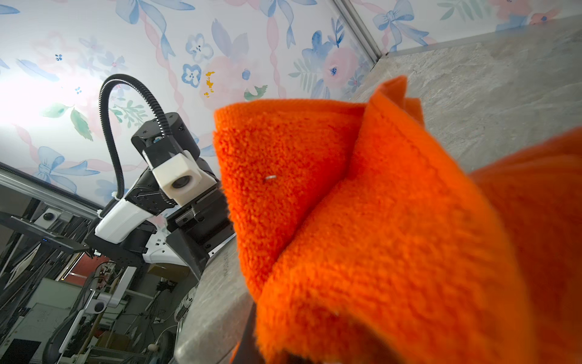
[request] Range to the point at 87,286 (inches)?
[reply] 22 inches
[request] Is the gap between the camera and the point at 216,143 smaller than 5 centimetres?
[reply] no
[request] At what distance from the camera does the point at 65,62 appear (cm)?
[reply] 54 centimetres
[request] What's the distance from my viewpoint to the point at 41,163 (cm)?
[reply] 61 centimetres
